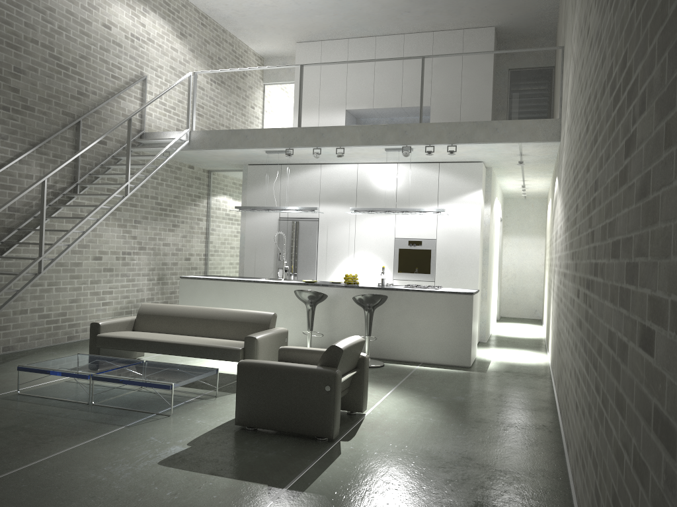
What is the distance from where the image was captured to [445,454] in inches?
165

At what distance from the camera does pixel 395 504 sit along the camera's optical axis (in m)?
3.33

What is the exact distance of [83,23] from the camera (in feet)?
27.5

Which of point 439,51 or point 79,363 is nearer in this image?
point 79,363

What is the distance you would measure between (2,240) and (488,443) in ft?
20.0

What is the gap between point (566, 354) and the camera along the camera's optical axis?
489 centimetres

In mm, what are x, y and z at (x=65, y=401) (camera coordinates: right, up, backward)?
(-2431, -1320, -5214)

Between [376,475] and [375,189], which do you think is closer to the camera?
[376,475]

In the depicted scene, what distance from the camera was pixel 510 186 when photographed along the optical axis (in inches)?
491

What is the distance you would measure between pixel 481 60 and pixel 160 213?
681 centimetres

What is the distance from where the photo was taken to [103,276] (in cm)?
896

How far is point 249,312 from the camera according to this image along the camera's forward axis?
6.78 m

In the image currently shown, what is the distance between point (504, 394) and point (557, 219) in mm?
2667

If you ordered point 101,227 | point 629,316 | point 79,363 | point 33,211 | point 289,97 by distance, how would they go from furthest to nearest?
point 289,97 → point 101,227 → point 33,211 → point 79,363 → point 629,316

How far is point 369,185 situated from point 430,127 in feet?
6.76

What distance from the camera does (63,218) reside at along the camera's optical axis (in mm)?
7516

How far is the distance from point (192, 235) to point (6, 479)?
803cm

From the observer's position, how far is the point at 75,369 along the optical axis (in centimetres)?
536

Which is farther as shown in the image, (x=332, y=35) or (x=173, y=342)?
(x=332, y=35)

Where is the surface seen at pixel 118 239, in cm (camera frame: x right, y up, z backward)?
(-348, 22, -924)

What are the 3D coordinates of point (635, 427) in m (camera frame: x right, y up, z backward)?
(0.86, -0.51, -1.70)

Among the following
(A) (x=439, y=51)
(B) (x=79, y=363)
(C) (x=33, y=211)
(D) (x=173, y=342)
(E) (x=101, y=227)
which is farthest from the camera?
(A) (x=439, y=51)

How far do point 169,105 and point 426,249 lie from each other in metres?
5.19
